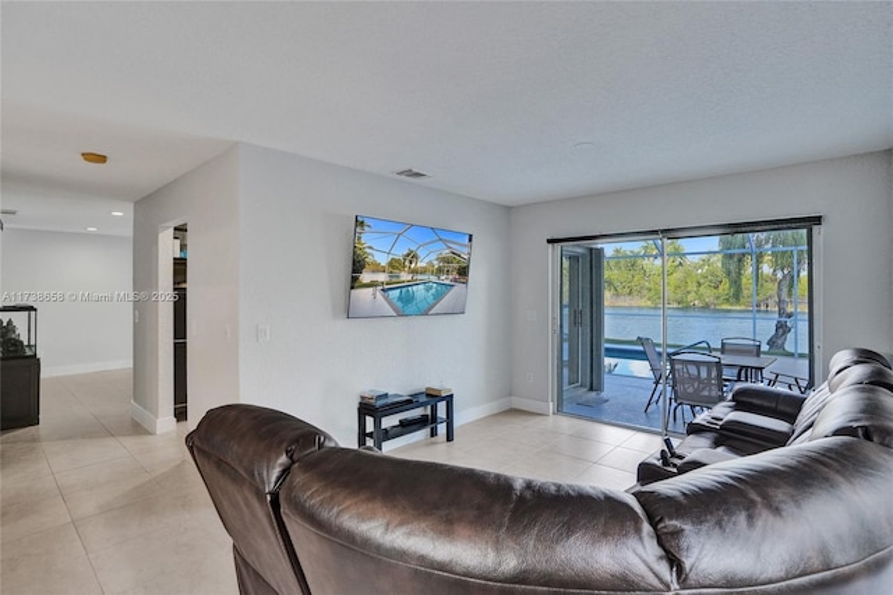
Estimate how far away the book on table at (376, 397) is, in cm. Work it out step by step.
Opposite edges: (360, 394), (386, 399)
Real size ≈ 22.7 cm
Apparent size = √((386 − 360)² + (399 − 394)²) = 26 px
Focal length ≈ 440 px
Distance from the camera = focal length × real size ÷ apparent size = 440 × 22.7 ÷ 26 = 384.2 cm
